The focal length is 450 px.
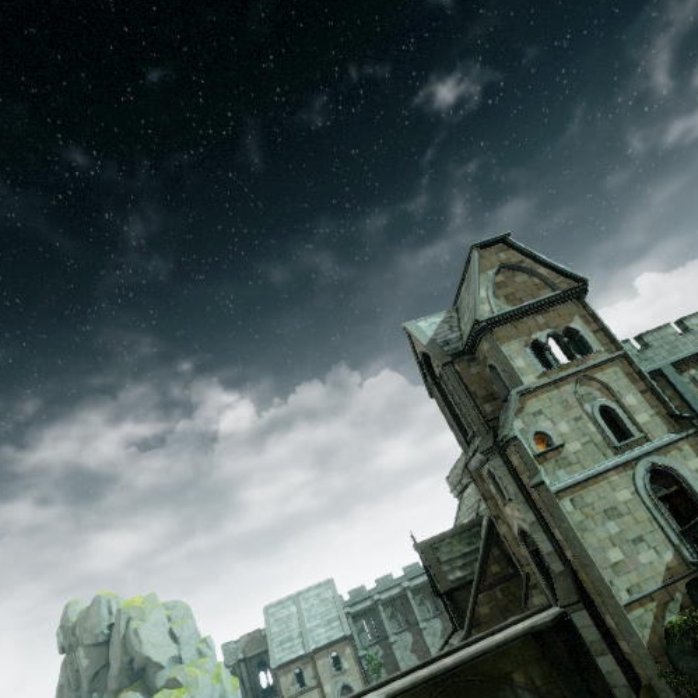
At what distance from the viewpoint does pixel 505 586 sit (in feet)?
85.4

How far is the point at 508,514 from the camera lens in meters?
23.3

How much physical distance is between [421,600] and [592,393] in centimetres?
4023

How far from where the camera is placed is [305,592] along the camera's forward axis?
167 ft

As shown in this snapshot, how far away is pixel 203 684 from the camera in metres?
42.8

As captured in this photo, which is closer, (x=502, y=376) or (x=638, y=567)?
(x=638, y=567)

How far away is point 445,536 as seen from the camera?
29175mm

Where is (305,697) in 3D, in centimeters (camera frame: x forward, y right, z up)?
(4256, -428, -3466)

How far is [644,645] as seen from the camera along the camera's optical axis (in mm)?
15785

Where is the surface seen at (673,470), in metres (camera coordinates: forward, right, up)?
(19.14, 13.84, -5.22)

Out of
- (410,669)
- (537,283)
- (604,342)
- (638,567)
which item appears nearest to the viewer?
(638,567)

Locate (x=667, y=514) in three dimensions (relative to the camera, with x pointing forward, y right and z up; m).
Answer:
(18.28, 13.06, -6.79)

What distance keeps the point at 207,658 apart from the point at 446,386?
141 ft

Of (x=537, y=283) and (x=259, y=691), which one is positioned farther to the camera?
(x=259, y=691)

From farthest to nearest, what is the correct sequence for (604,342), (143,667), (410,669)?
(143,667) > (604,342) > (410,669)

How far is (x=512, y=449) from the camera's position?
2140 centimetres

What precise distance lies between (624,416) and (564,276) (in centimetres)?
799

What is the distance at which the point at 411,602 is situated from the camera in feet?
166

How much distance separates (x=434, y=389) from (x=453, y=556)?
35.6 ft

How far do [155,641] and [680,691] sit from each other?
158 feet

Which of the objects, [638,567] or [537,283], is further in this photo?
[537,283]

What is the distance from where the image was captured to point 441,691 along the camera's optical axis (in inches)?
675

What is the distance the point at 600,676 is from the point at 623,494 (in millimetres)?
7246
